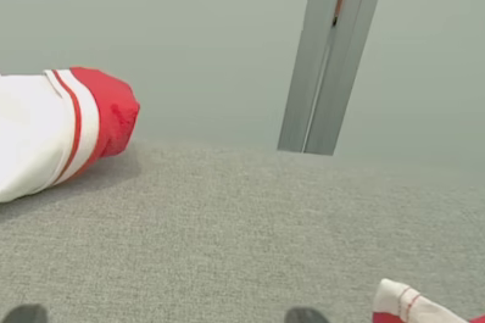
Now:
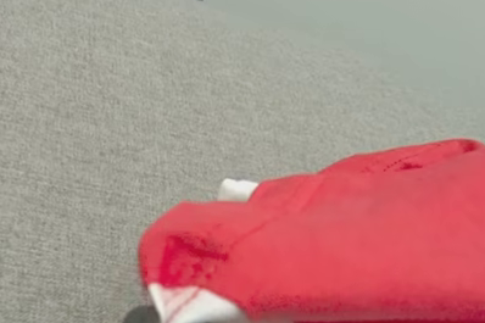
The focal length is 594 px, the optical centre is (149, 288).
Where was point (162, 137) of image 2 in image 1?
[346, 292]
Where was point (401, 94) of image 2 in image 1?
out of view
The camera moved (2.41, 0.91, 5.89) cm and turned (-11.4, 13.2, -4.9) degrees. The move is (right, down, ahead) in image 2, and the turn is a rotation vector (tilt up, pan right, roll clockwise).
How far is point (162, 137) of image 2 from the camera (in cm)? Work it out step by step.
Same point in image 1: (346, 292)
Lens distortion: small
With the camera's turn undone = (346, 292) rotated by (11.4, -13.2, 4.9) degrees = (208, 185)
Parallax in y = 185 − 137 = 48 px
Pixels from centre = 185 − 288 = -103 px
Depth = (focal length × move down − pixels from centre × move ahead) / parallax = (594 × 0.91 − (-103) × 5.89) / 48 = (540.54 − (-606.67)) / 48 = 1147.21 / 48 = 23.9 cm
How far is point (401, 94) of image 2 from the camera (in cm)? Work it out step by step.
Same point in image 1: out of view, so can't triangulate
Depth ≈ 35.3 cm
